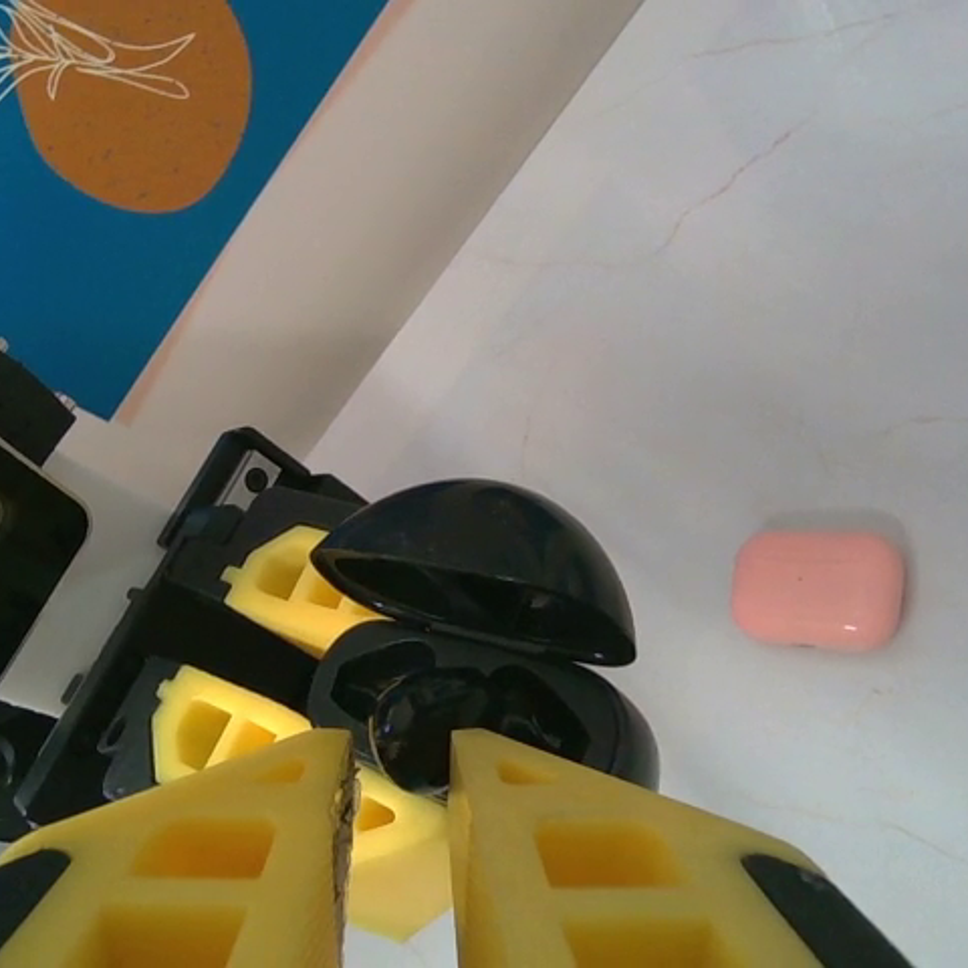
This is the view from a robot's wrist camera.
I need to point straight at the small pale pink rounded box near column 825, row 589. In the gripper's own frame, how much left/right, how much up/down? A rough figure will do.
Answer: right 157 mm / down 92 mm
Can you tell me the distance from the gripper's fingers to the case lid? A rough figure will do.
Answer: approximately 27 mm
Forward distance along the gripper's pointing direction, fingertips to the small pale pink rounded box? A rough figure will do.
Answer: approximately 173 mm
